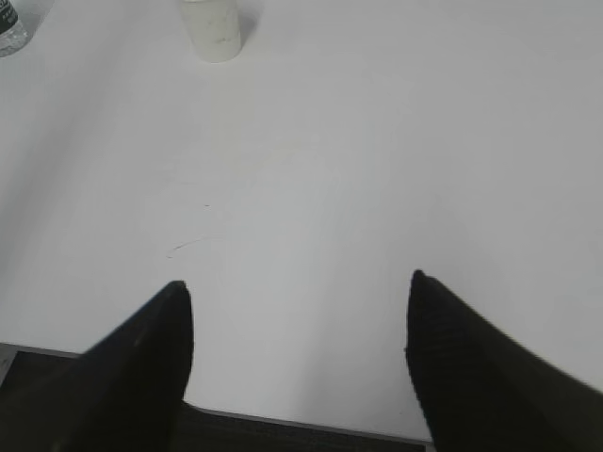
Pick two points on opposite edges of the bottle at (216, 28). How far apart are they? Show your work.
Real size: about 5.5 cm
Edges: (188, 32), (238, 26)
Size in the image = sqrt((238 - 188)^2 + (32 - 26)^2) = 50 px
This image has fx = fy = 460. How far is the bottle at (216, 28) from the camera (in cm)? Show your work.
Distance from the camera = focal length * real size / size in the image = 460 * 5.5 / 50 = 50.6 cm
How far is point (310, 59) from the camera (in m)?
0.52
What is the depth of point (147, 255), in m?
0.39
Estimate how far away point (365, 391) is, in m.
0.32
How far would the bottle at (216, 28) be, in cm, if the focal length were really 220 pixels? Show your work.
Distance from the camera = focal length * real size / size in the image = 220 * 5.5 / 50 = 24.2 cm
